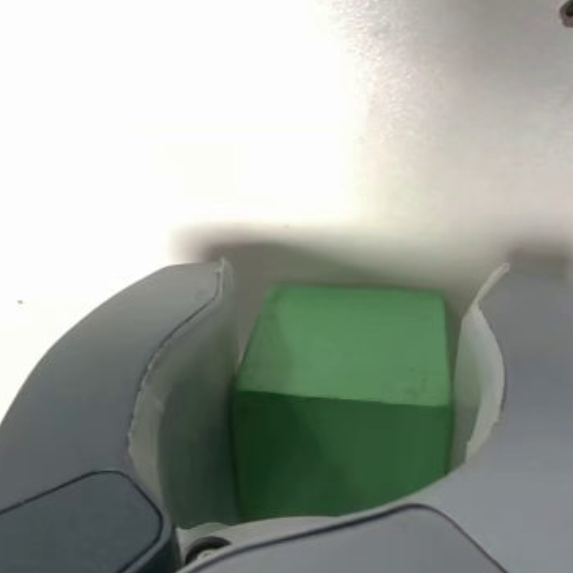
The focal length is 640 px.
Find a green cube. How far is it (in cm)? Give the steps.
Pixel: (343, 400)
Edges: (233, 403), (452, 395)
Span in pixels = √((452 − 233)² + (403 − 395)²) = 219 px
Physical span ≈ 3.8 cm
Depth = focal length × physical span / span in pixels = 640 × 3.8 / 219 = 11.1 cm
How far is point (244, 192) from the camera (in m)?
0.14
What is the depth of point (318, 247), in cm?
14.1
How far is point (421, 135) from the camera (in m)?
0.12
